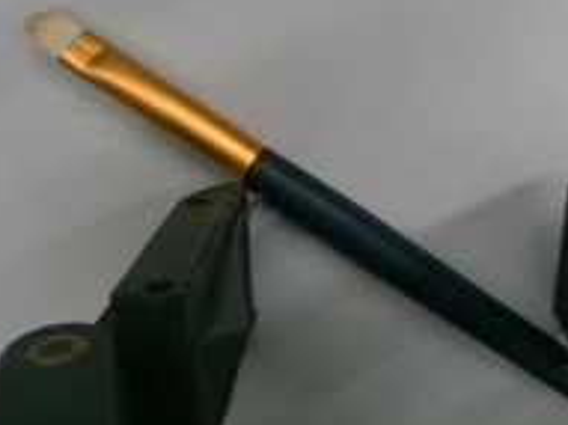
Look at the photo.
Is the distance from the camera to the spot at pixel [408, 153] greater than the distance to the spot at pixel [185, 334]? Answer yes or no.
Yes

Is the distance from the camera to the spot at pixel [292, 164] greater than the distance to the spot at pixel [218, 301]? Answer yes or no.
Yes

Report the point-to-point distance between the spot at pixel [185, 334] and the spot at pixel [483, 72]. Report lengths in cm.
approx 6.7 centimeters

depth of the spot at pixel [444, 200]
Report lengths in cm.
Its depth is about 10.5 centimeters.

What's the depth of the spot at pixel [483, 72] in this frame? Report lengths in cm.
Maybe 10.5 centimeters.

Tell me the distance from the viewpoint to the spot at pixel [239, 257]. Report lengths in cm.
About 8.7 centimeters.

